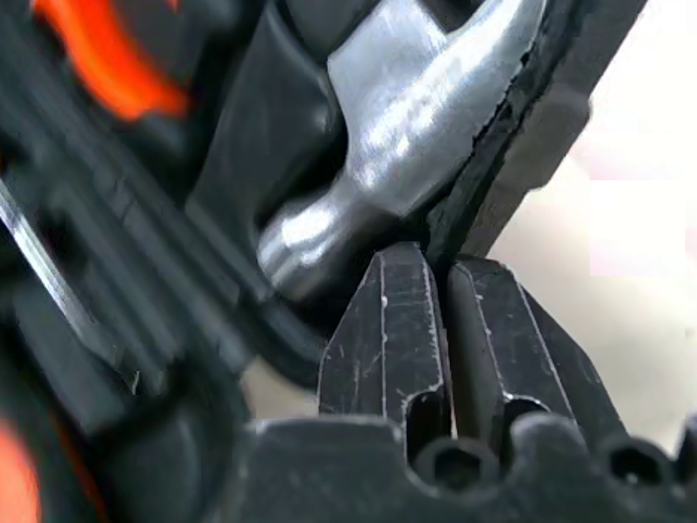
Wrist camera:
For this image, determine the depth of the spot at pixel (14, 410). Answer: Approximately 12.8 cm
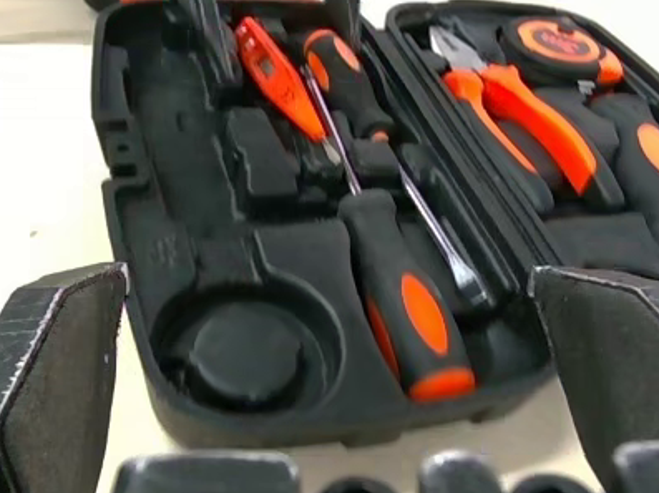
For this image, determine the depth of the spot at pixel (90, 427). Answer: Approximately 7.8 cm
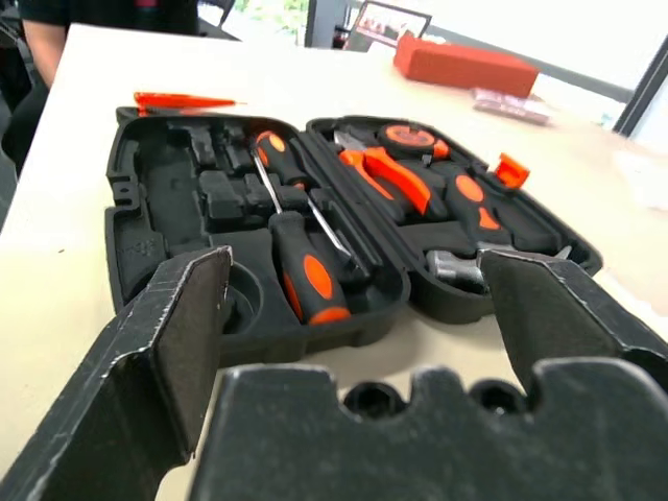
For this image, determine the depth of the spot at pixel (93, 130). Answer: Approximately 35.3 cm
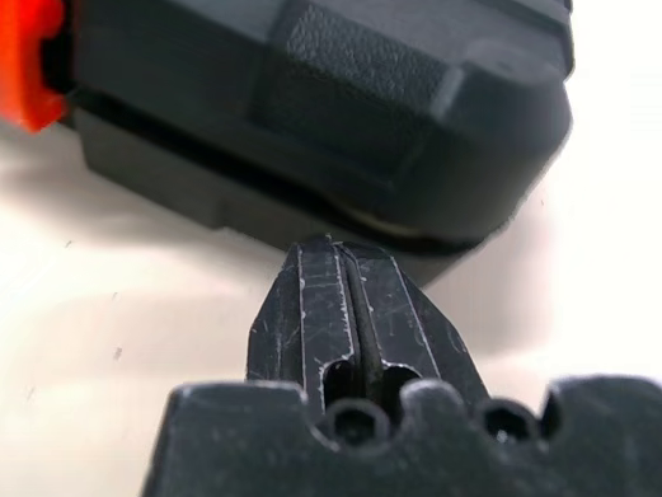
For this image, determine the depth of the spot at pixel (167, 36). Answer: Approximately 8.7 cm
